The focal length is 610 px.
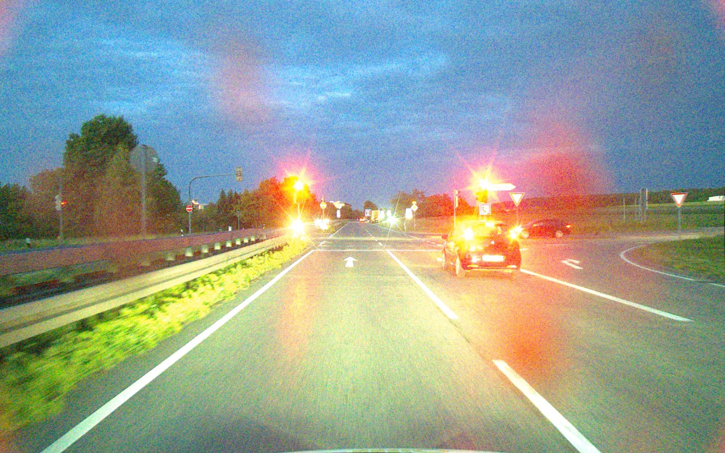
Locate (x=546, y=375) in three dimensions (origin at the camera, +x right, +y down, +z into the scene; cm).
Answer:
(174, 142, 596)

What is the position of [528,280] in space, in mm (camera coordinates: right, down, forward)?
(4079, 1404, 15548)

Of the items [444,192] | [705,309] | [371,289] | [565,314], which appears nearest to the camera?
[565,314]

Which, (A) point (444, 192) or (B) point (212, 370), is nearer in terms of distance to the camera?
(B) point (212, 370)

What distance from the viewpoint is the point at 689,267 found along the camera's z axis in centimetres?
1808

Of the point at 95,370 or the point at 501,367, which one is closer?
the point at 95,370

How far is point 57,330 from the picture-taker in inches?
242

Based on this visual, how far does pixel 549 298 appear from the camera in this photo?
11859mm

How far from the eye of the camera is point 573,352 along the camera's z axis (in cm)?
705

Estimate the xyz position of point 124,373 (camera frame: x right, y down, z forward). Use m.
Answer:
(-2.37, 1.40, 5.92)

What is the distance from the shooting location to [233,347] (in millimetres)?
7233

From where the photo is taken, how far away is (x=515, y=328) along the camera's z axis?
856 cm

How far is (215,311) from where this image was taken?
32.7ft

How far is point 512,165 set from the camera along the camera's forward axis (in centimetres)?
3482

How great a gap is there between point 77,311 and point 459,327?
4.91 metres

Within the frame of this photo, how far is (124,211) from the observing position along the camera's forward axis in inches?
2185

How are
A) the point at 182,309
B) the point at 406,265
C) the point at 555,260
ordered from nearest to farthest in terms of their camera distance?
the point at 182,309 → the point at 406,265 → the point at 555,260

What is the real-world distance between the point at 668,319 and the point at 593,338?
2466 mm

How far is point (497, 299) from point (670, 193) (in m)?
25.1

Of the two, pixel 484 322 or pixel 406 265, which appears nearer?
pixel 484 322

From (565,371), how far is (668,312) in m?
4.99

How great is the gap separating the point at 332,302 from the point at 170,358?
16.1 feet

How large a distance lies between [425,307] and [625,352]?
13.1 ft
